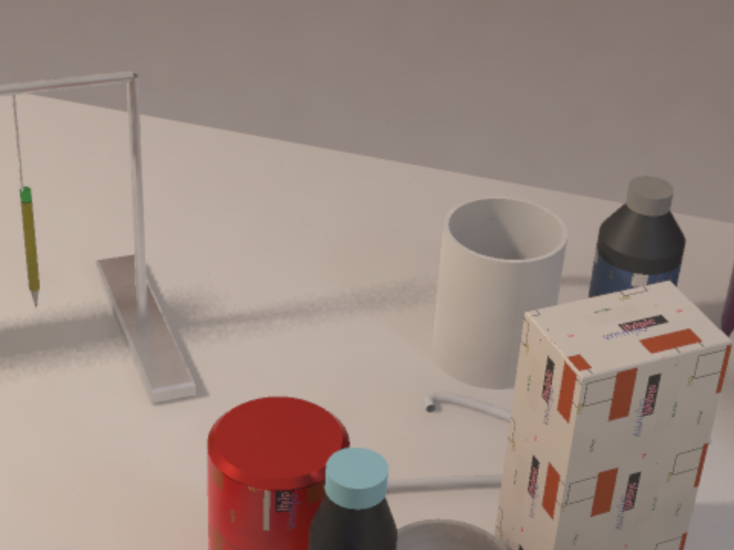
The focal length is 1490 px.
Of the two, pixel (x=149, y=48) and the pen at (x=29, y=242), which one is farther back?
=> Probably pixel (x=149, y=48).
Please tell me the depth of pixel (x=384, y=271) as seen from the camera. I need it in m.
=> I'd estimate 1.104 m.
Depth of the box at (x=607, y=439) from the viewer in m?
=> Roughly 0.768 m.
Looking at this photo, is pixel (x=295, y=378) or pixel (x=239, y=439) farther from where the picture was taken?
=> Pixel (x=295, y=378) is more distant.
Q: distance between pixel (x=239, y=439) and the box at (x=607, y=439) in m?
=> The distance is about 0.191 m.
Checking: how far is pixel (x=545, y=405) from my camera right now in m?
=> Estimated at 0.778 m.
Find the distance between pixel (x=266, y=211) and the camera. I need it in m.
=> Close to 1.165 m.
